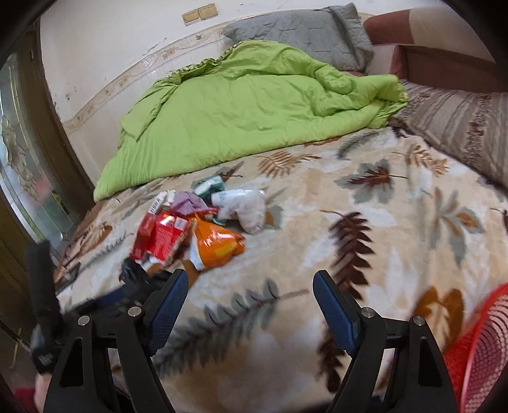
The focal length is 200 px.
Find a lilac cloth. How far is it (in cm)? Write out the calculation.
Position in the image: (186, 202)
Endpoints: (186, 215), (195, 194)
Apparent size = sqrt((195 - 186)^2 + (215 - 194)^2) = 23 px
Actual size ≈ 3.7 cm
Depth = focal length * actual size / apparent size = 200 * 3.7 / 23 = 32.2 cm
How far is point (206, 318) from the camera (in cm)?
20.2
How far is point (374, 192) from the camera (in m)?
0.284
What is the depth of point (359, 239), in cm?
22.2
